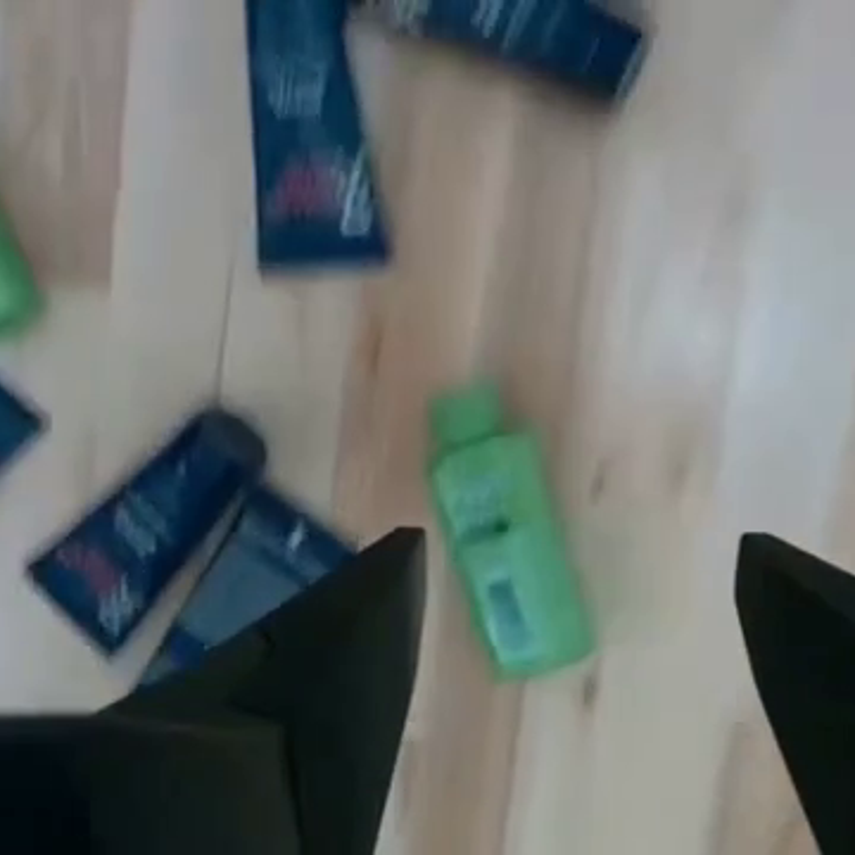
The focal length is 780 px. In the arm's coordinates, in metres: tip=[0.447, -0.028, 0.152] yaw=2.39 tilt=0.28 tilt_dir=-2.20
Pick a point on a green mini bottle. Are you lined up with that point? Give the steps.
Green mini bottle: pixel (495, 502)
Going straight down, the gripper lands at: (556, 446)
Error right in the image ≈ -0.020 m
Error up in the image ≈ -0.016 m
Image right, in the arm's axes = (cos(yaw), sin(yaw)) = (cos(2.39), sin(2.39)) = (-0.731, 0.683)
Image up, in the arm's axes = (-sin(yaw), cos(yaw)) = (-0.683, -0.731)
Move = error right · image right + error up · image up = -0.020 · (-0.731, 0.683) + (-0.016) · (-0.683, -0.731) = (0.026, -0.002) m
New position = tip + move = (0.447, -0.028) + (0.026, -0.002) = (0.473, -0.030) m
Distance to move = √(0.026² + (-0.002)²) = 0.026 m
Lined up (within 0.02 m)? 0.026 ≥ 0.02, so no
